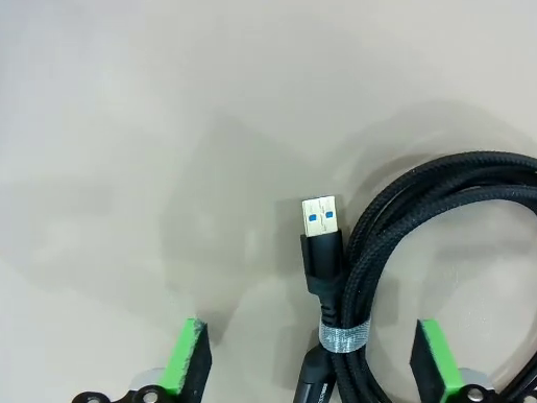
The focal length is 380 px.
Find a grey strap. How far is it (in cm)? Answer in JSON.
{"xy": [335, 339], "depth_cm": 13.4}
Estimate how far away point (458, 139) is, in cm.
12.9
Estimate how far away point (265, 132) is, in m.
0.125
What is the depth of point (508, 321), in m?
0.158
